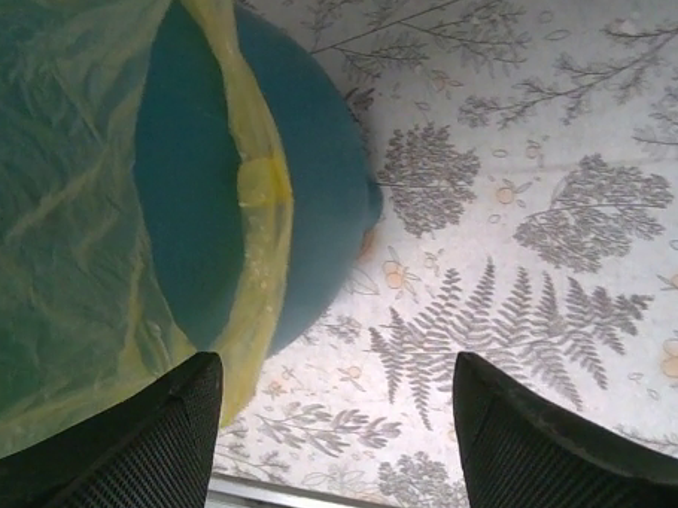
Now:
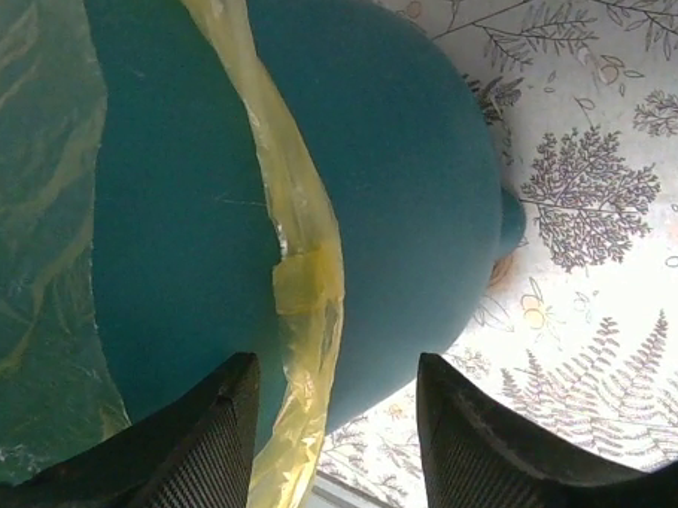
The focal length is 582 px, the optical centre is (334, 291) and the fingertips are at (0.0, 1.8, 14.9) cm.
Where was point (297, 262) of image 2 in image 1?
[255, 164]
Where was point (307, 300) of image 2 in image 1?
[264, 195]
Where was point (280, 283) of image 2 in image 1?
[243, 181]
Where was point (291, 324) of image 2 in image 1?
[251, 216]
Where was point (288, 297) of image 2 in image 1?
[249, 192]
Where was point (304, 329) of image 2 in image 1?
[263, 218]
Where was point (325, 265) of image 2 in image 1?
[276, 172]
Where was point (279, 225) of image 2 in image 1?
[239, 140]
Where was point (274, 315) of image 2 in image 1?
[238, 213]
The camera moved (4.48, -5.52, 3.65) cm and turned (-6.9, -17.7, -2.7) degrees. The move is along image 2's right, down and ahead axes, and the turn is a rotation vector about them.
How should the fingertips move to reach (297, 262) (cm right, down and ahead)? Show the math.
Match in image 1: (255, 164)
Lens distortion: small
With the camera's turn undone = (255, 164) rotated by (6.9, 17.7, 2.7) degrees = (445, 87)
Shift in y = 87 - 262 = -175 px
Pixels from centre = 87 - 291 = -204 px
Depth = (focal length * move down - pixels from centre * move ahead) / shift = (582 * (-5.52) - (-204) * 3.65) / (-175) = (-3212.64 - (-744.6)) / (-175) = -2468.04 / (-175) = 14.1 cm
Right of the camera = (x - centre x) * depth / focal length = (297 - 334) * 14.1 / 582 = -0.9 cm
Down from the camera = (y - centre y) * depth / focal length = (262 - 291) * 14.1 / 582 = -0.7 cm
From the fingertips = (right, down, depth) - fingertips = (-0.9, -0.7, 14.1) - (0.0, 1.8, 14.9) = (-0.9, -2.5, -0.8) cm
Between the fingers? no
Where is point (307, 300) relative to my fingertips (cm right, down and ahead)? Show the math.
Match in image 1: (264, 195)
Lens distortion: small
With the camera's turn undone = (264, 195) rotated by (6.9, 17.7, 2.7) degrees = (453, 120)
Shift in y = 120 - 300 = -180 px
Pixels from centre = 120 - 291 = -171 px
Depth = (focal length * move down - pixels from centre * move ahead) / shift = (582 * (-5.52) - (-171) * 3.65) / (-180) = (-3212.64 - (-624.15)) / (-180) = -2588.49 / (-180) = 14.4 cm
Right of the camera = (x - centre x) * depth / focal length = (307 - 334) * 14.4 / 582 = -0.7 cm
Down from the camera = (y - centre y) * depth / focal length = (300 - 291) * 14.4 / 582 = 0.2 cm
From the fingertips = (right, down, depth) - fingertips = (-0.7, 0.2, 14.4) - (0.0, 1.8, 14.9) = (-0.7, -1.6, -0.5) cm
Between the fingers? maybe
